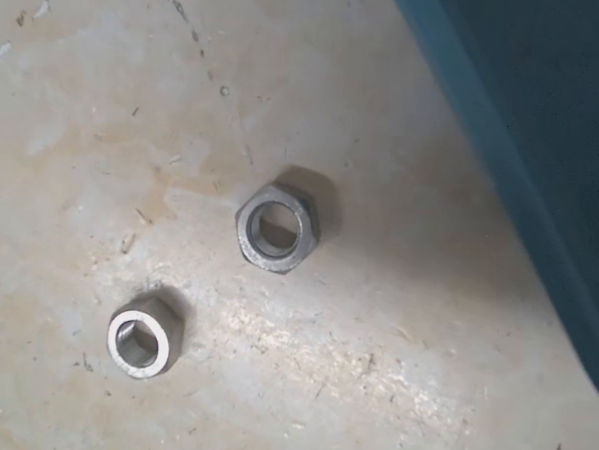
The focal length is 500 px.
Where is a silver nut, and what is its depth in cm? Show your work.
Pixel: (279, 230)
Endpoints: (246, 259), (309, 196)
Apparent size = sqrt((309 - 246)**2 + (259 - 196)**2) = 89 px
Real size ~ 2.7 cm
Depth = focal length * real size / apparent size = 500 * 2.7 / 89 = 15.2 cm
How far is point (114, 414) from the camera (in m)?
0.20
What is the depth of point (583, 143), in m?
0.14
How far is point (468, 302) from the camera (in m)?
0.15
